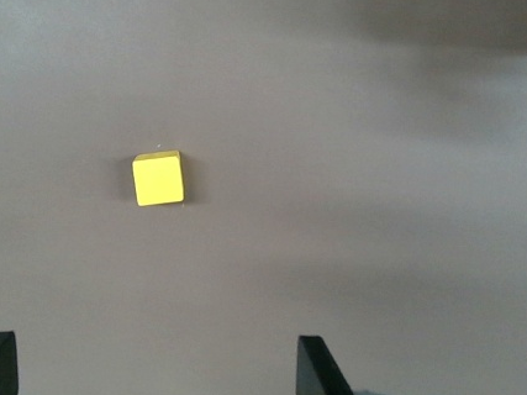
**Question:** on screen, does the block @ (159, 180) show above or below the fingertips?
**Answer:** In the photo, the block @ (159, 180) is above the fingertips.

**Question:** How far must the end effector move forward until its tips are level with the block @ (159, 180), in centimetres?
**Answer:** I'd say 35.0 centimetres.

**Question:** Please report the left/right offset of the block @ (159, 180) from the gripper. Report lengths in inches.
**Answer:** It's 0.8 inches left.

